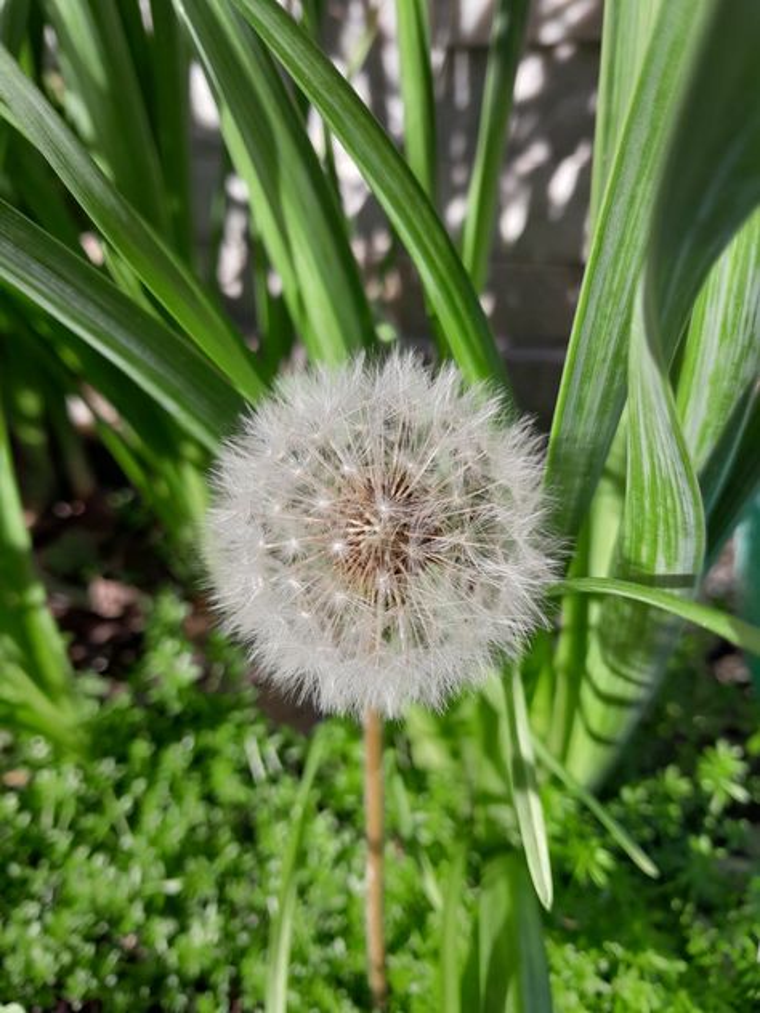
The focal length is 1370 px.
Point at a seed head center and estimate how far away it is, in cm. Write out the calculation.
Position in the image: (382, 534)
Endpoints: (372, 601), (396, 470)
Apparent size = sqrt((396 - 372)^2 + (601 - 470)^2) = 133 px
Actual size ≈ 1.8 cm
Depth = focal length * actual size / apparent size = 1370 * 1.8 / 133 = 18.5 cm
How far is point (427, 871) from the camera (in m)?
0.248
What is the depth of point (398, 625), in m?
0.184
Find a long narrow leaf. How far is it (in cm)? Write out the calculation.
Position in the image: (526, 787)
Endpoints: (509, 673), (547, 909)
Apparent size = sqrt((547 - 509)^2 + (909 - 673)^2) = 239 px
Actual size ≈ 3.6 cm
Depth = focal length * actual size / apparent size = 1370 * 3.6 / 239 = 20.6 cm
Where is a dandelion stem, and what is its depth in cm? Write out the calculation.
Position in the image: (374, 855)
Endpoints: (371, 710), (377, 1008)
Apparent size = sqrt((377 - 371)^2 + (1008 - 710)^2) = 298 px
Actual size ≈ 4.5 cm
Depth = focal length * actual size / apparent size = 1370 * 4.5 / 298 = 20.7 cm
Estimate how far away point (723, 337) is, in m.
0.188
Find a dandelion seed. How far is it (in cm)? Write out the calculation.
Position in the image: (380, 534)
Endpoints: (358, 714), (400, 355)
Apparent size = sqrt((400 - 358)^2 + (714 - 355)^2) = 361 px
Actual size ≈ 5.0 cm
Depth = focal length * actual size / apparent size = 1370 * 5.0 / 361 = 19.0 cm
